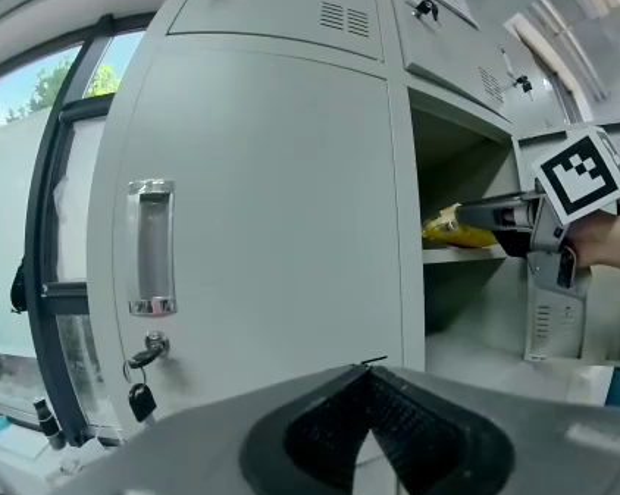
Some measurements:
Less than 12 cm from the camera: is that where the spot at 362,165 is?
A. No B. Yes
A. No

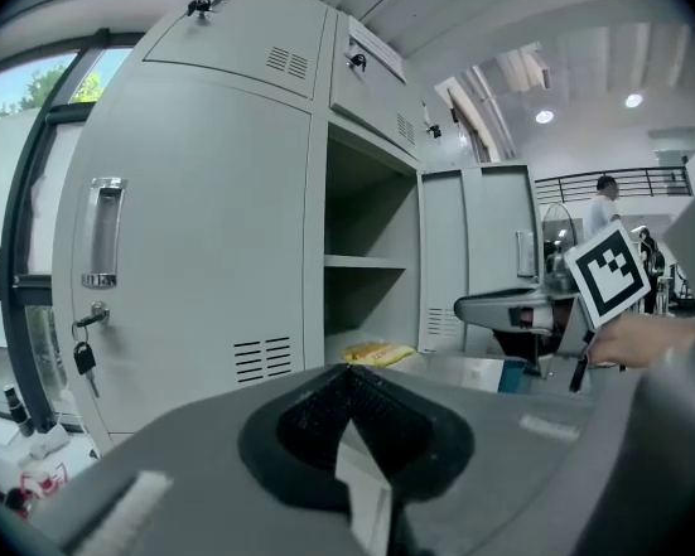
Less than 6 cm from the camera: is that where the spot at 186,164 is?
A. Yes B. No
B. No

